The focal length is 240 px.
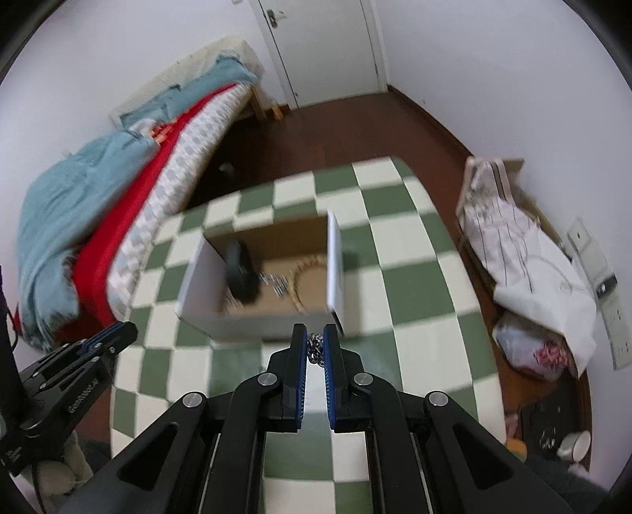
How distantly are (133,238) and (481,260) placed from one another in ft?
3.028

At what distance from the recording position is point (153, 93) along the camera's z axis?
1.424 m

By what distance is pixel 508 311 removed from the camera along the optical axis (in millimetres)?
537

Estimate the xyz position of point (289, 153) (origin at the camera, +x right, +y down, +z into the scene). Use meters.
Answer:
(-0.155, -0.724, 1.405)

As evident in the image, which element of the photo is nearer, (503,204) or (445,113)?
(503,204)

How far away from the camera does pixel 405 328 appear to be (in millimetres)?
246

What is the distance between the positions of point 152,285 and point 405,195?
47.4 centimetres

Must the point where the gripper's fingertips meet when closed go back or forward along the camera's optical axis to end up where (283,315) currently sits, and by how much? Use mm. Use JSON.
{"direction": "forward", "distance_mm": 86}

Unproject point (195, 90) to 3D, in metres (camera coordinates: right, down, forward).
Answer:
(-0.906, -1.357, 1.318)

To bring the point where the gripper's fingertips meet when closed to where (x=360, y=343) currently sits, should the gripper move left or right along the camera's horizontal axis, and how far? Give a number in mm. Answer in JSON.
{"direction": "right", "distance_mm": 48}

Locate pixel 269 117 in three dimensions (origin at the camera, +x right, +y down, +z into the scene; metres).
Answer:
(-0.416, -1.402, 1.925)

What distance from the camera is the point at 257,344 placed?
0.278 meters

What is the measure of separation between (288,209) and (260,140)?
1561 mm

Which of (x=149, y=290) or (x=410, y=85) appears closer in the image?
(x=149, y=290)

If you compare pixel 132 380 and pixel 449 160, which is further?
pixel 449 160

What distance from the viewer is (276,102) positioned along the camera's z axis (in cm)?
183.4

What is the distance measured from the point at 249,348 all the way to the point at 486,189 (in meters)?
0.737

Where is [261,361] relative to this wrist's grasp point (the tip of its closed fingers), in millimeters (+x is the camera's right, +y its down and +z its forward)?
(-62, 71, 136)

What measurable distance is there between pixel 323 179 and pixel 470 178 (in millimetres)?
464

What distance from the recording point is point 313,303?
0.946 ft

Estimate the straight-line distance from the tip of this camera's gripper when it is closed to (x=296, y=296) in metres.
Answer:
0.167

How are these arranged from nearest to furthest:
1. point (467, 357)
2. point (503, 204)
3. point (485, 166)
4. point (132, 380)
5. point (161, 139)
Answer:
point (467, 357) → point (132, 380) → point (485, 166) → point (503, 204) → point (161, 139)

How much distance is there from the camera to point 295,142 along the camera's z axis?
147.8 cm

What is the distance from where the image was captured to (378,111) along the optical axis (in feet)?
5.023

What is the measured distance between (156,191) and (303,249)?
57.7cm

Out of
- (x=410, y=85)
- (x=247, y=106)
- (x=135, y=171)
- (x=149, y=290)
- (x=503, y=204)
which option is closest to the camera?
(x=149, y=290)

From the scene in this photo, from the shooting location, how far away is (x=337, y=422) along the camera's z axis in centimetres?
6.1
